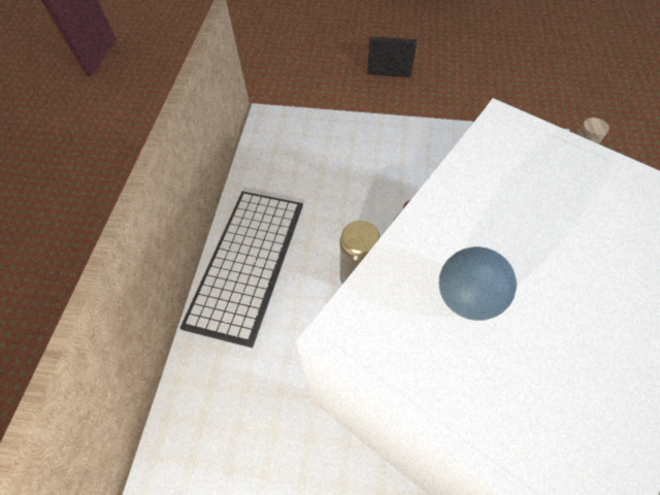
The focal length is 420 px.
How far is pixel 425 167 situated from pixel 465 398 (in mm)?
618

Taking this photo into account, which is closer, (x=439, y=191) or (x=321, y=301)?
(x=439, y=191)

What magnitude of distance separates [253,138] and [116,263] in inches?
19.48

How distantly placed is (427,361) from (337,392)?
119 mm

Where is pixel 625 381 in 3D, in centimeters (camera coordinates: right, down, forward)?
(25.8, 11.7, 36.6)

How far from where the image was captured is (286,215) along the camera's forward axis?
32.22 inches

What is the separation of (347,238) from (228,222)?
0.286 metres

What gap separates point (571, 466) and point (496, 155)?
32.9cm

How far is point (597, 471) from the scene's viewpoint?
33.2 cm

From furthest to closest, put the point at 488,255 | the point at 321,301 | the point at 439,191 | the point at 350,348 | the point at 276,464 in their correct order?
the point at 321,301 → the point at 276,464 → the point at 439,191 → the point at 350,348 → the point at 488,255

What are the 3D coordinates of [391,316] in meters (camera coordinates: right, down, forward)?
(0.059, 0.065, 0.400)

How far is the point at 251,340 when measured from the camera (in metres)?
0.695

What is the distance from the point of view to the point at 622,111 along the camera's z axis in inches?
88.54

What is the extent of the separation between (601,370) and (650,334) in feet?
0.209

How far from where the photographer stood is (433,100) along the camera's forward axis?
231.8 centimetres

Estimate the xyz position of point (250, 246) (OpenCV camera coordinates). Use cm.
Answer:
(-14.9, -0.1, 78.4)

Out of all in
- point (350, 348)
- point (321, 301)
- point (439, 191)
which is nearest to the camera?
point (350, 348)

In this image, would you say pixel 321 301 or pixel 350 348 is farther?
pixel 321 301

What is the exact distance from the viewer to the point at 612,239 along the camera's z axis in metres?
0.438

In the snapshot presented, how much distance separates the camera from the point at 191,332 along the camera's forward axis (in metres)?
0.716

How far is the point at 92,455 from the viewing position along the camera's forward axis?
1.756 feet

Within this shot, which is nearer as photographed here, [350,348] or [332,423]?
[350,348]

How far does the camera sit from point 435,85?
2.382m
